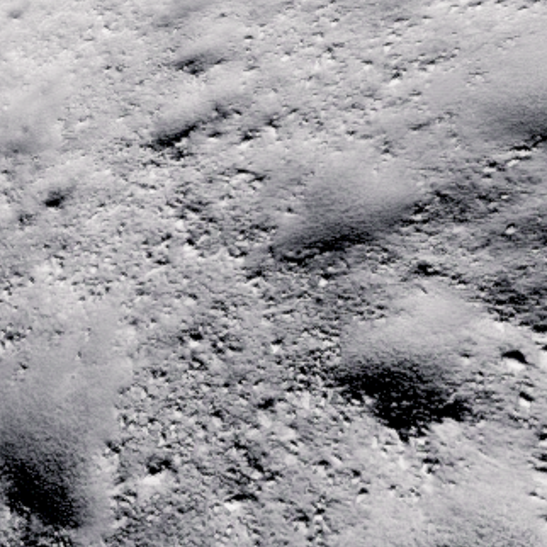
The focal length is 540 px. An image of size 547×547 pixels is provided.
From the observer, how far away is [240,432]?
316 cm

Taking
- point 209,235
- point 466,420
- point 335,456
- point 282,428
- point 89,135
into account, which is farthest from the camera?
point 89,135

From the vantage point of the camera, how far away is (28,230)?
17.3 feet

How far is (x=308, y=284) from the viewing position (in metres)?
3.53

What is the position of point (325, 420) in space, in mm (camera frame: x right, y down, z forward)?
(267, 765, 2970)

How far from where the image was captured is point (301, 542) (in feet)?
8.83

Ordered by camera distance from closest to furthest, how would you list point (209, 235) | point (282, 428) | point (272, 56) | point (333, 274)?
point (282, 428) → point (333, 274) → point (209, 235) → point (272, 56)

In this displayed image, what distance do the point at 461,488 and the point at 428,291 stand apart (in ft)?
3.40

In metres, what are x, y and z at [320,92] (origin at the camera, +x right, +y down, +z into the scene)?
(0.39, -1.55, 4.53)

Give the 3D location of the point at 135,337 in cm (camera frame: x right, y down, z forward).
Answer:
(-101, 45, 396)

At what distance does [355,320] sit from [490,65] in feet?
7.10

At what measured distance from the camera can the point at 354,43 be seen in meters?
4.65

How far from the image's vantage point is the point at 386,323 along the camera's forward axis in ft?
10.3

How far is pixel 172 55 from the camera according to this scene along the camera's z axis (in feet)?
19.1

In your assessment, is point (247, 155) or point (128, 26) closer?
point (247, 155)

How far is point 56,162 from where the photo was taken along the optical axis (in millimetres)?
5671

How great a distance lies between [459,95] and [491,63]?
34 cm

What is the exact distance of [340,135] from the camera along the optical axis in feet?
13.8

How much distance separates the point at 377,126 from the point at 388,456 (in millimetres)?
2407

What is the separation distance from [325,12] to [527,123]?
249cm

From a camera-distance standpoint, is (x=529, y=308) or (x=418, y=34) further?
(x=418, y=34)

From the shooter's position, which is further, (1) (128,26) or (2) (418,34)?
(1) (128,26)

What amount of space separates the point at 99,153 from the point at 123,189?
2.43ft
